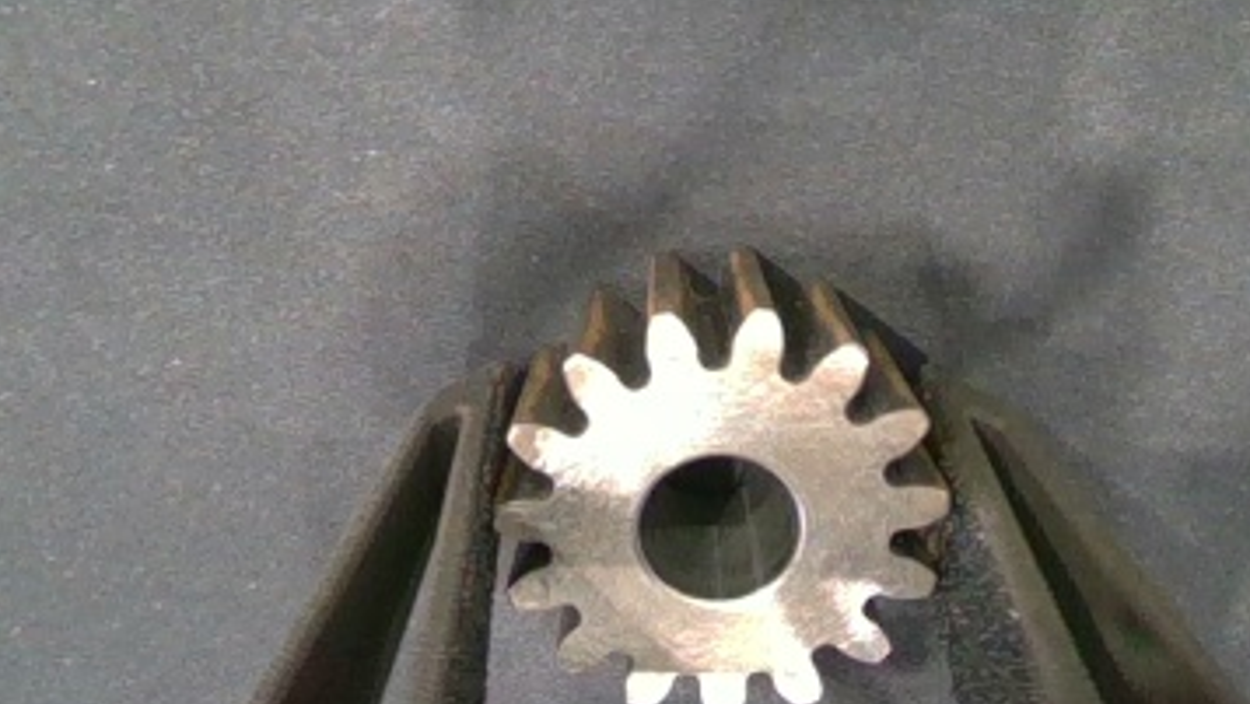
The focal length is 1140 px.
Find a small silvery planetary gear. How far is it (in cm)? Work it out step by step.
Location: (723, 499)
Opposite edges: (577, 337), (862, 660)
Size in the image = √((862 - 577)² + (660 - 337)²) = 431 px
Real size ≈ 4.2 cm
Distance from the camera = focal length · real size / size in the image = 1140 · 4.2 / 431 = 11.1 cm
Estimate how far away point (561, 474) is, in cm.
10.5
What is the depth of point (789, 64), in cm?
11.2
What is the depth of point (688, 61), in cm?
11.2
